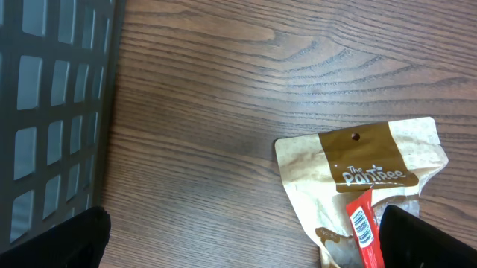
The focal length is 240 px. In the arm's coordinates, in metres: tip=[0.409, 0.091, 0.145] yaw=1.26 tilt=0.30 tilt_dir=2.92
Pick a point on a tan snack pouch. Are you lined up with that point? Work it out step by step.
Tan snack pouch: at (384, 155)
Where the gripper would land: (242, 144)
Error right in the image ≈ 0.136 m
Error up in the image ≈ -0.006 m
Image right, in the arm's axes = (cos(yaw), sin(yaw)) = (cos(1.26), sin(1.26)) = (0.306, 0.952)
Image up, in the arm's axes = (-sin(yaw), cos(yaw)) = (-0.952, 0.306)
Move = error right * image right + error up * image up = 0.136 * (0.306, 0.952) + (-0.006) * (-0.952, 0.306) = (0.047, 0.128) m
New position = tip + move = (0.409, 0.091) + (0.047, 0.128) = (0.456, 0.219) m
Distance to move = sqrt(0.047^2 + 0.128^2) = 0.136 m
Lined up (within 0.02 m)? 0.136 >= 0.02, so no
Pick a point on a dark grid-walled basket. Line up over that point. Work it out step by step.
Dark grid-walled basket: at (60, 33)
Where the gripper would land: (242, 144)
Error right in the image ≈ -0.103 m
Error up in the image ≈ 0.082 m
Image right, in the arm's axes = (cos(yaw), sin(yaw)) = (cos(1.26), sin(1.26)) = (0.306, 0.952)
Image up, in the arm's axes = (-sin(yaw), cos(yaw)) = (-0.952, 0.306)
Move = error right * image right + error up * image up = -0.103 * (0.306, 0.952) + 0.082 * (-0.952, 0.306) = (-0.110, -0.073) m
New position = tip + move = (0.409, 0.091) + (-0.110, -0.073) = (0.299, 0.018) m
Distance to move = sqrt((-0.110)^2 + (-0.073)^2) = 0.132 m
Lined up already (within 0.02 m)? 0.132 >= 0.02, so no
